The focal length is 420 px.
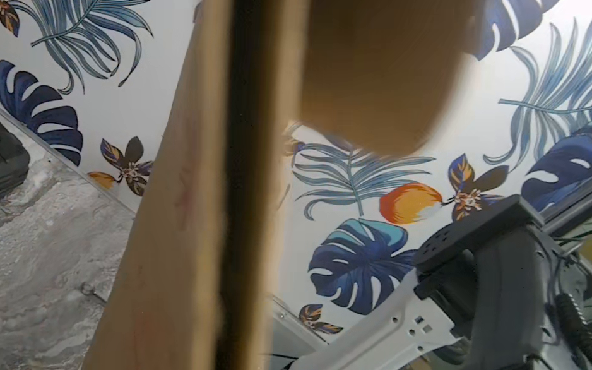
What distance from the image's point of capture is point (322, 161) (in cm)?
76.1

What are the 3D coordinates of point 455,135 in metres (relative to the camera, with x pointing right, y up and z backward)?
(0.238, 0.075, -0.741)

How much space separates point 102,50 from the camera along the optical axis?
66.8 cm

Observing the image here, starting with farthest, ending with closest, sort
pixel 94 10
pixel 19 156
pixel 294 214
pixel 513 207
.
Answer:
pixel 294 214
pixel 94 10
pixel 19 156
pixel 513 207

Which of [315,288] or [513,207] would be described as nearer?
[513,207]

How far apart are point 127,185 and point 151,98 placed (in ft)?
0.61

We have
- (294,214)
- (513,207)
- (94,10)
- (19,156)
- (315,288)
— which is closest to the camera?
(513,207)

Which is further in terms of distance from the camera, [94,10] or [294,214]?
[294,214]

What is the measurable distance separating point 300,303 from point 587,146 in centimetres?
53.5

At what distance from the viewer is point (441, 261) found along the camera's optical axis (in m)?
0.48

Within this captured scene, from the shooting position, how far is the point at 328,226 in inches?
32.39

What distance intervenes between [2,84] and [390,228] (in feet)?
2.50

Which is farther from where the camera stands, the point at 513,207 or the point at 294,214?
the point at 294,214

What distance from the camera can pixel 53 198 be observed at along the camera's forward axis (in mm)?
610

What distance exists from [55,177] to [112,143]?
0.13 m

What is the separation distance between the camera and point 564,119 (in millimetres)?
732

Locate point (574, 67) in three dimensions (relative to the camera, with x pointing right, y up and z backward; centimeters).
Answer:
(37.9, 15.8, -69.7)

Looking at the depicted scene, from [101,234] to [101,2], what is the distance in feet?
1.17

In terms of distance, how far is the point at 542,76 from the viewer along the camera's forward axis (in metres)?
0.70

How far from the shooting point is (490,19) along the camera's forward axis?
66.3 centimetres

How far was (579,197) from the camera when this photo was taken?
0.78m

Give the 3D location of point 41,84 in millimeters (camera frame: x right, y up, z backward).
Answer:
(-470, 172, -693)

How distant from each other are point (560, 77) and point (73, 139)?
799 mm
